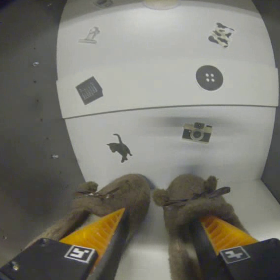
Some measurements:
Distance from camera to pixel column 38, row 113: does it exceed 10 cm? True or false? true
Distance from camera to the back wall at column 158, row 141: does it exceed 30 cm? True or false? false
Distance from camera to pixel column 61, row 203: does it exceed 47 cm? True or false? false
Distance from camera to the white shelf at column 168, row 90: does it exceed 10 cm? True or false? true
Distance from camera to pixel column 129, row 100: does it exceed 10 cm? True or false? true
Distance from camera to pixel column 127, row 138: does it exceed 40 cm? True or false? false
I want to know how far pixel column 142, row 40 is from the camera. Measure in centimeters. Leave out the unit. 18.1
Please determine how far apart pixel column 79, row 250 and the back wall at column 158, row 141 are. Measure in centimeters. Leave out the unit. 19.3
